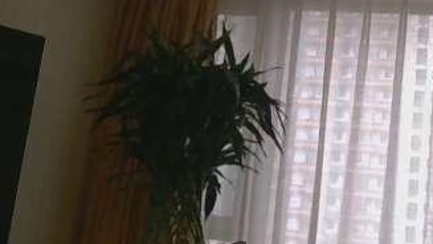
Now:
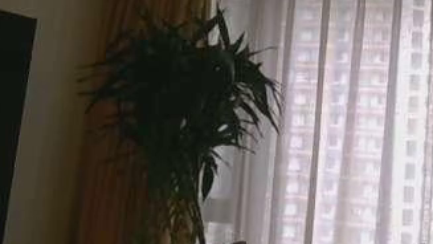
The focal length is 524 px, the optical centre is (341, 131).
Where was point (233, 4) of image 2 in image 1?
[240, 23]
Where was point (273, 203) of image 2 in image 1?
[275, 218]
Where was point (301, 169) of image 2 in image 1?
[304, 184]
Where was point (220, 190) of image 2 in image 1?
[222, 208]
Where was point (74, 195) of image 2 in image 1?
[77, 211]
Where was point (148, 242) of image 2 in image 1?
out of view
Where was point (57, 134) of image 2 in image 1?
[62, 150]
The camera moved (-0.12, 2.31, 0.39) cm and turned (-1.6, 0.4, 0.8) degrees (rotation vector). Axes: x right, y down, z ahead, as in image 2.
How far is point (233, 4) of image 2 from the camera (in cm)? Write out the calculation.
In image 1: (240, 23)
Lens distortion: small
With the camera's turn undone = (240, 23) rotated by (1.6, -0.4, -0.8) degrees = (234, 9)
Parallax in y = 9 - 4 = 5 px, too small to triangulate
Depth by eye ~ 281.9 cm
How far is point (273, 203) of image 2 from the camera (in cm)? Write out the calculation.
In image 1: (275, 218)
Lens distortion: small
With the camera's turn undone = (275, 218) rotated by (1.6, -0.4, -0.8) degrees = (273, 204)
Parallax in y = 204 - 203 = 1 px, too small to triangulate
Depth by eye ~ 262.2 cm
